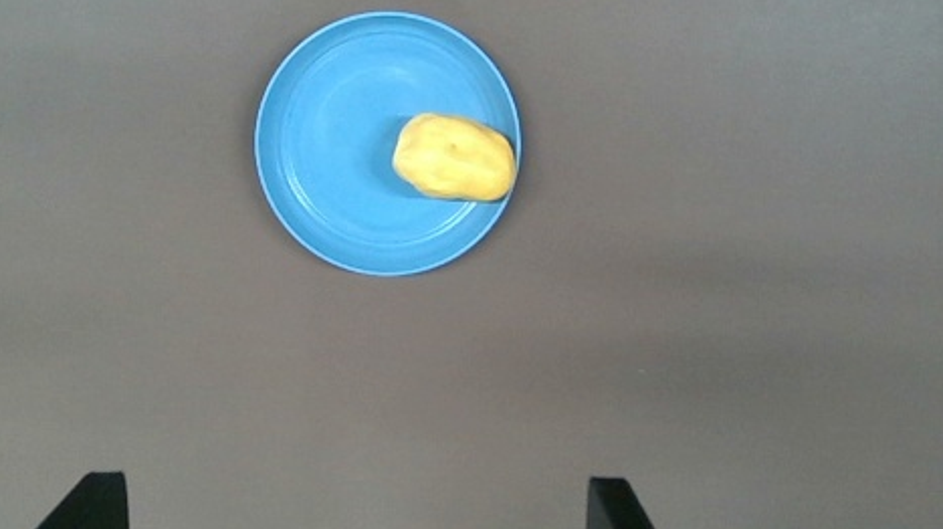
what's the in-plane offset to the potato from the tool tip's line
(in millimeters)
Adjust 42 mm right and 53 mm up.
From the fingertips, how far forward (along the gripper axis) is the potato (millimeters)?
400 mm in the pointing direction.
